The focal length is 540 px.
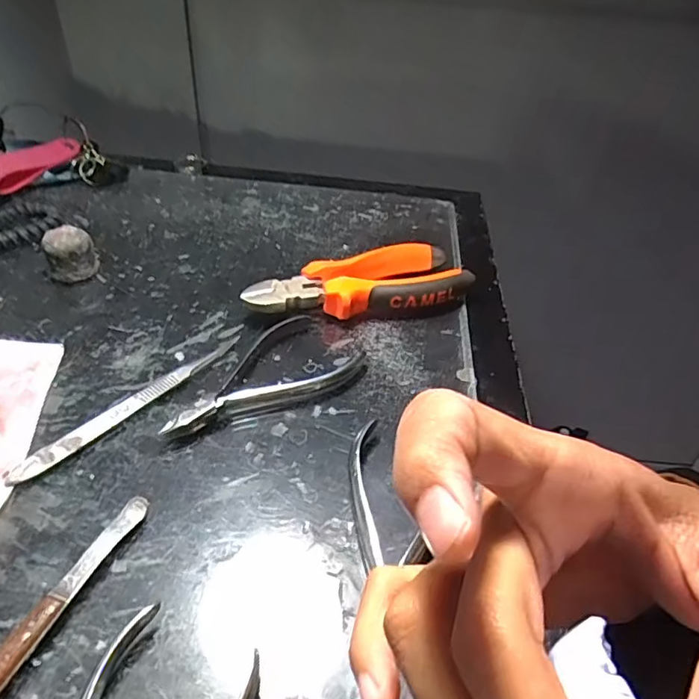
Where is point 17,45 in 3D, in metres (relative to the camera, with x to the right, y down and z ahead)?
(-0.351, -0.321, 0.574)

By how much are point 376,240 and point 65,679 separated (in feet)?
1.152

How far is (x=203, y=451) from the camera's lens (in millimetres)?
274

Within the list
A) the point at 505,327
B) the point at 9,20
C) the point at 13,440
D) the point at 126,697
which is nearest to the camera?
the point at 126,697

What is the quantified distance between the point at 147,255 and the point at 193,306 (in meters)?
0.076

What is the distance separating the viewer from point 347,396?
12.15 inches

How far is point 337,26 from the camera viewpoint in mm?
596

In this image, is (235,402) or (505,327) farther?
(505,327)

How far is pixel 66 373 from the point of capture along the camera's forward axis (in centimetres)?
30.8

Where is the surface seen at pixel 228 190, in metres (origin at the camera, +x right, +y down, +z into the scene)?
(-0.112, -0.147, 0.502)

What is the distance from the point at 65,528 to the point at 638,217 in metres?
0.899

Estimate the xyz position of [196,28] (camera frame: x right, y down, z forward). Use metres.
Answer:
(-0.185, -0.389, 0.659)

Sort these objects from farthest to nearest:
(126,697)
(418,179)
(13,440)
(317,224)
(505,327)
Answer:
(418,179) → (317,224) → (505,327) → (13,440) → (126,697)

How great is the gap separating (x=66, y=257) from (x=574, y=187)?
2.504 ft

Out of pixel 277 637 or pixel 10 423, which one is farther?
pixel 10 423

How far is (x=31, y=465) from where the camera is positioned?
0.254m

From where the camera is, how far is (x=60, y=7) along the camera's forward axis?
0.639 m

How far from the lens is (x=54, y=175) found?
0.481m

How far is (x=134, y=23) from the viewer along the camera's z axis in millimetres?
637

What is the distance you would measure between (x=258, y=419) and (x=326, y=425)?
36mm

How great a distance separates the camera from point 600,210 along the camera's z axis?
0.879m

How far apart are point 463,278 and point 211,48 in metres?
0.512
